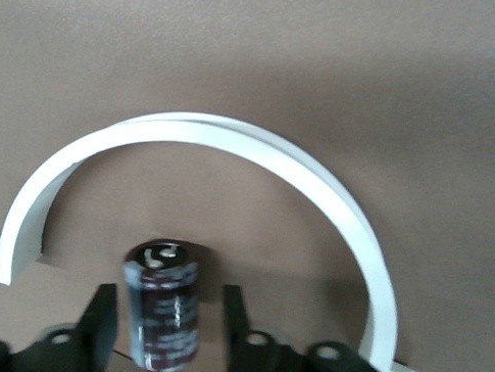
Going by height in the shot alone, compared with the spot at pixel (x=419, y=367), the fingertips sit higher.
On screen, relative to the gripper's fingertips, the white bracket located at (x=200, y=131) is higher.
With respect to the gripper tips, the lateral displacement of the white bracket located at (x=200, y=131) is 1.3 centimetres right.
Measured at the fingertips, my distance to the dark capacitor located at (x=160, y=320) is 1.7 centimetres.
